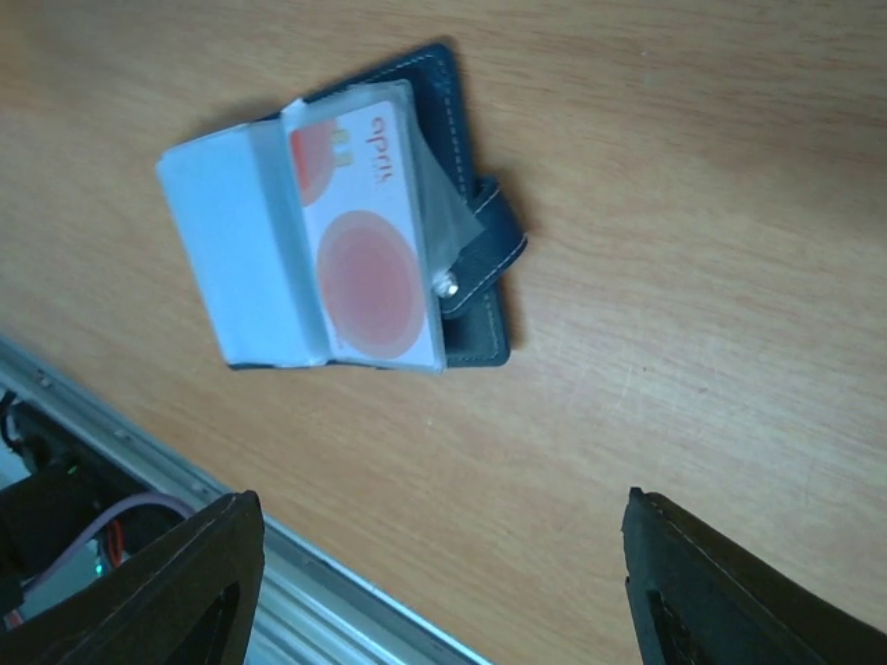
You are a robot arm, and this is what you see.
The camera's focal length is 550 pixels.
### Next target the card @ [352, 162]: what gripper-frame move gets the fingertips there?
Move 1 inch to the left, 2 inches up and 5 inches forward.

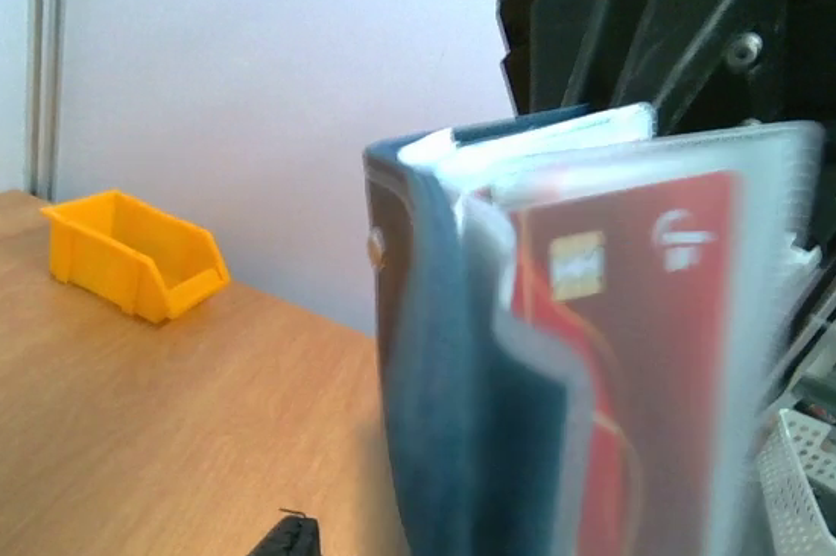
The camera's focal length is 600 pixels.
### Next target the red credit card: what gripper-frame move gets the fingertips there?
Move 1 inch to the right, 2 inches up and 0 inches back.

